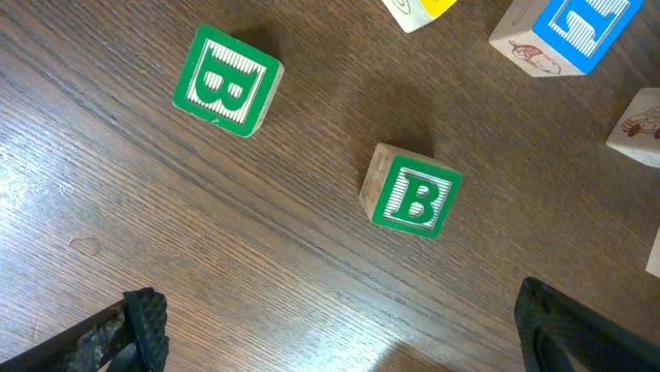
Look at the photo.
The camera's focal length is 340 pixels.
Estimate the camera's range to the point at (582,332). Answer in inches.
2.6 inches
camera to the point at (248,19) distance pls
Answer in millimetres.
140 millimetres
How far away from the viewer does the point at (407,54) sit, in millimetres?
148 millimetres
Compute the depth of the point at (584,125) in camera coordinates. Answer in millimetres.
163 millimetres
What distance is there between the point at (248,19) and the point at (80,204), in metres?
0.115 metres
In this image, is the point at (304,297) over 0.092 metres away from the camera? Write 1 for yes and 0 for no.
1
